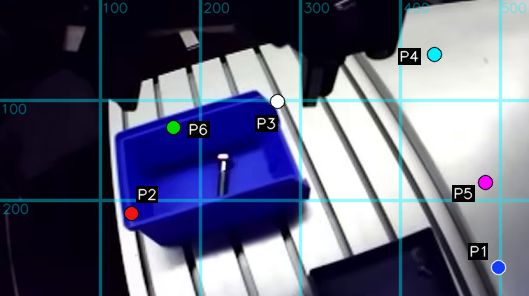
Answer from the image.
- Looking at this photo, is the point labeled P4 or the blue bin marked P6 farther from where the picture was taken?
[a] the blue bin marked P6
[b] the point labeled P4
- b
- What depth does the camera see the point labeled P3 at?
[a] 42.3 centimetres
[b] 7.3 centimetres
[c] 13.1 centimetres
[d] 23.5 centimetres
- a
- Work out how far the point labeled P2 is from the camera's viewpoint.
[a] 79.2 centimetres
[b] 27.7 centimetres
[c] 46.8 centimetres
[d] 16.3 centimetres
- b
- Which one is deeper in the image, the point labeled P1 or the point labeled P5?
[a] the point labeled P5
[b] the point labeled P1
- a
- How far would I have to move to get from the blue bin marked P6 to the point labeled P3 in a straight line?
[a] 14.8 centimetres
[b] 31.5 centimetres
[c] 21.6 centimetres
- a
